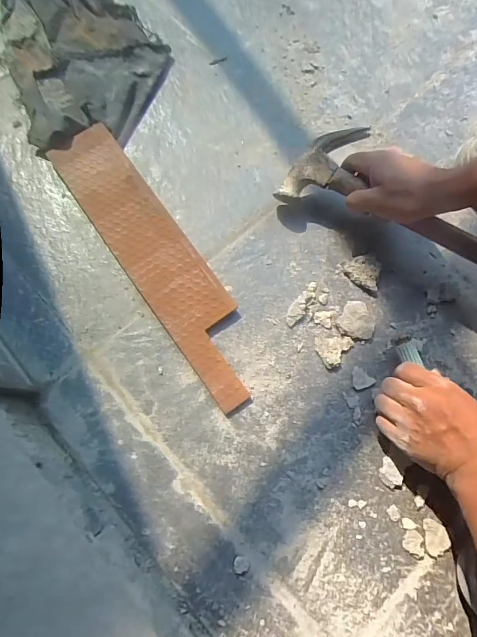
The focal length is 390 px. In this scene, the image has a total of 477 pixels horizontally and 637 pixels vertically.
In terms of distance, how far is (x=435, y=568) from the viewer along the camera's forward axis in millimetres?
397

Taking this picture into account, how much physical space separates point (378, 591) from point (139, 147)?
59.5 centimetres

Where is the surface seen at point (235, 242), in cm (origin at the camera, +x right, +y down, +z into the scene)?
(-0.4, -9.7, 49.6)

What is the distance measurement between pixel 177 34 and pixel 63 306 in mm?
456

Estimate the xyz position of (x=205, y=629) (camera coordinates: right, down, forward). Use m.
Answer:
(-0.032, 0.300, 0.373)

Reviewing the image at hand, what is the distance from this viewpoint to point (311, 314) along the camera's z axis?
18.34 inches

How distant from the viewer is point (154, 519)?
0.400m

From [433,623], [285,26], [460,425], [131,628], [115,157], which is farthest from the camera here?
[285,26]

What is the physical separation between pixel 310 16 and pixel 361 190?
0.375 m

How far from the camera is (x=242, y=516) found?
0.403 meters

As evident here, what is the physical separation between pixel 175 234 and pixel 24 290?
0.194 meters

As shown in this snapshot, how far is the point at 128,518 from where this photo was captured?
40.0cm

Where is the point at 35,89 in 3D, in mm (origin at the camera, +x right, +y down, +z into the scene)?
(-281, -317, 537)

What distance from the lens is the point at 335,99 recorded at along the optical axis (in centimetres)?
56.5

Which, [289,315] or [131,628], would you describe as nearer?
[131,628]

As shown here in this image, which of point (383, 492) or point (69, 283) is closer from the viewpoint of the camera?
point (383, 492)

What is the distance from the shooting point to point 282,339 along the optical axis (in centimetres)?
45.9

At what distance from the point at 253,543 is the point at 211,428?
121 millimetres

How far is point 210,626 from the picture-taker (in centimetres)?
37.4

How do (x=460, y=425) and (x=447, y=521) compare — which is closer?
(x=460, y=425)

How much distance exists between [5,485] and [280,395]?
0.274 m

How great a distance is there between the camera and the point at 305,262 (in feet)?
1.601

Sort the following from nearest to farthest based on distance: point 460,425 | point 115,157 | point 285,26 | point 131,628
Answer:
1. point 131,628
2. point 460,425
3. point 115,157
4. point 285,26
